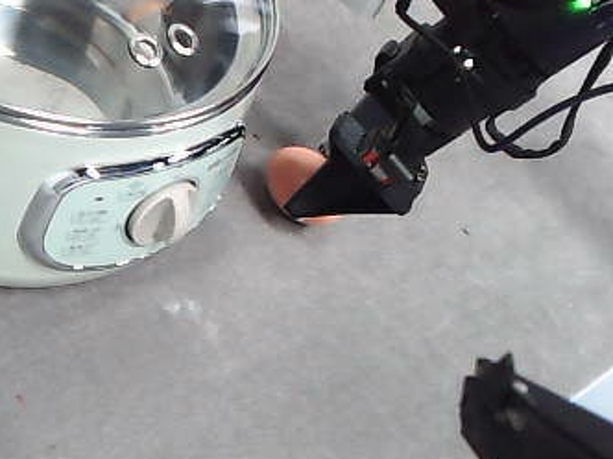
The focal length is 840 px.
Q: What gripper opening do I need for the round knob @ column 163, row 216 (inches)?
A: 1.3 in
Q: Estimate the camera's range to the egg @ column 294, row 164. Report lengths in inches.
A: 20.7 in
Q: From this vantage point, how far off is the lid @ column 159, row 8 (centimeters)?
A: 48.8 cm
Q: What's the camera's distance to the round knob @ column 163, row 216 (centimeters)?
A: 38.9 cm
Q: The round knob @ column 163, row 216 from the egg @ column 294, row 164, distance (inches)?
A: 6.4 in
